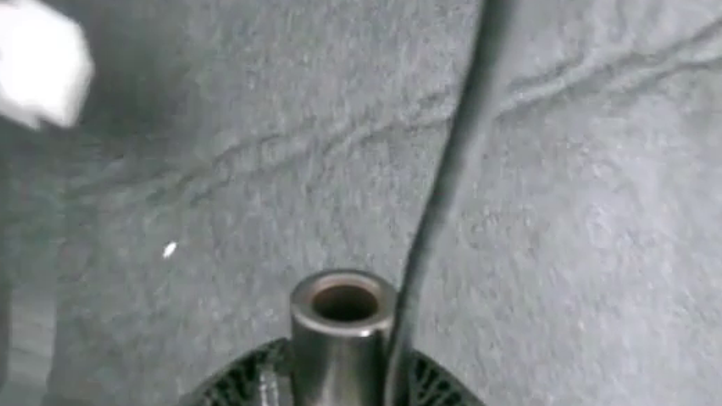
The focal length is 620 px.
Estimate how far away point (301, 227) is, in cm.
19.5
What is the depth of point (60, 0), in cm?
16.2
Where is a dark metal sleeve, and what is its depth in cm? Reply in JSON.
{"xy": [337, 360], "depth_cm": 10.8}
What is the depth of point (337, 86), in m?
0.173
